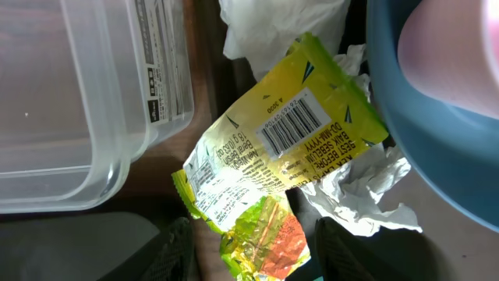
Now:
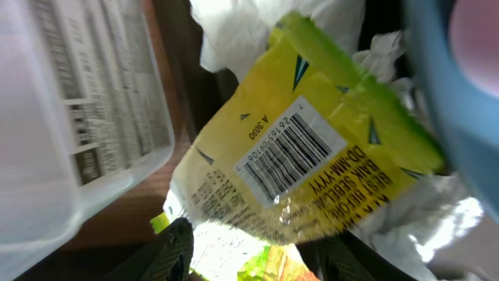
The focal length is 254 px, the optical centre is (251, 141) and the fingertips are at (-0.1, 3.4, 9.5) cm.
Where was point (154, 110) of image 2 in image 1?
[185, 83]
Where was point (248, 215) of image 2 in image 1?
[259, 165]
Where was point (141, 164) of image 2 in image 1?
[176, 120]
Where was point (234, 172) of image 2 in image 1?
[253, 135]
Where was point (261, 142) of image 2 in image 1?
[275, 115]
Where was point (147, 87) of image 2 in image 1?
[182, 65]
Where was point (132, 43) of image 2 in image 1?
[176, 31]
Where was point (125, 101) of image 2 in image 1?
[171, 73]
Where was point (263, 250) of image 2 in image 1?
[260, 201]
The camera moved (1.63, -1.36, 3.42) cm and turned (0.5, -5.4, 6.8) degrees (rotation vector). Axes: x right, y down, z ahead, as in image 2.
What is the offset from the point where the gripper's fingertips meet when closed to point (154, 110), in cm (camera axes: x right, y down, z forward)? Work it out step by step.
In image 1: (185, 83)
Lens distortion: small
With the camera's turn undone = (185, 83) rotated by (-0.5, 5.4, -6.8) degrees = (204, 93)
Parallax in x = 204 − 154 = 50 px
Pixels from centre = 204 − 251 = -47 px
Depth = (focal length × move right − pixels from centre × move ahead) ÷ parallax = (254 × 1.63 − (-47) × 3.42) ÷ 50 = (414.02 − (-160.74)) ÷ 50 = 574.76 ÷ 50 = 11.5 cm
Right of the camera = (x − centre x) × depth ÷ focal length = (154 − 251) × 11.5 ÷ 254 = -4.4 cm
Down from the camera = (y − centre y) × depth ÷ focal length = (110 − 141) × 11.5 ÷ 254 = -1.4 cm
From the fingertips = (right, down, depth) − fingertips = (-4.4, -1.4, 11.5) − (-0.1, 3.4, 9.5) = (-4.3, -4.8, 2.0) cm
Between the fingers? no
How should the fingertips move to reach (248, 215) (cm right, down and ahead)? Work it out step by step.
In image 1: (259, 165)
Lens distortion: small
With the camera's turn undone = (259, 165) rotated by (-0.5, 5.4, -6.8) degrees = (286, 165)
Parallax in y = 165 − 215 = -50 px
Pixels from centre = 165 − 141 = 24 px
Depth = (focal length × move down − pixels from centre × move ahead) ÷ parallax = (254 × (-1.36) − 24 × 3.42) ÷ (-50) = (-345.44 − 82.08) ÷ (-50) = -427.52 ÷ (-50) = 8.6 cm
Right of the camera = (x − centre x) × depth ÷ focal length = (248 − 251) × 8.6 ÷ 254 = -0.1 cm
Down from the camera = (y − centre y) × depth ÷ focal length = (215 − 141) × 8.6 ÷ 254 = 2.5 cm
From the fingertips = (right, down, depth) − fingertips = (-0.1, 2.5, 8.6) − (-0.1, 3.4, 9.5) = (0.0, -0.9, -0.9) cm
Between the fingers? maybe
